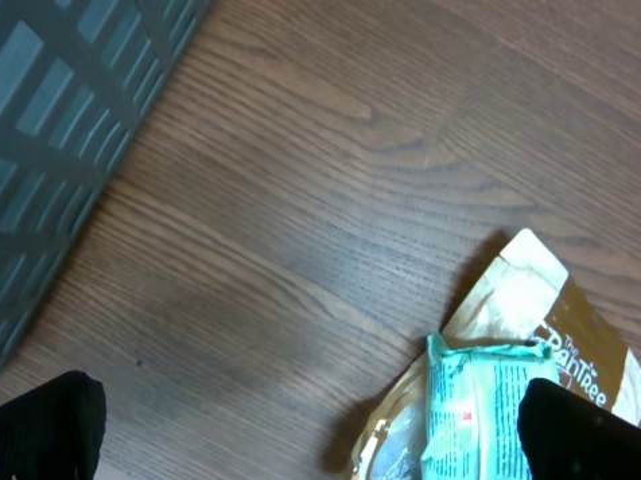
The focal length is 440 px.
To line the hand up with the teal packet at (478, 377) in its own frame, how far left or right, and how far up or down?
10 cm to the right, 11 cm down.
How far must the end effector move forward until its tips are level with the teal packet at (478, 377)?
12 cm.
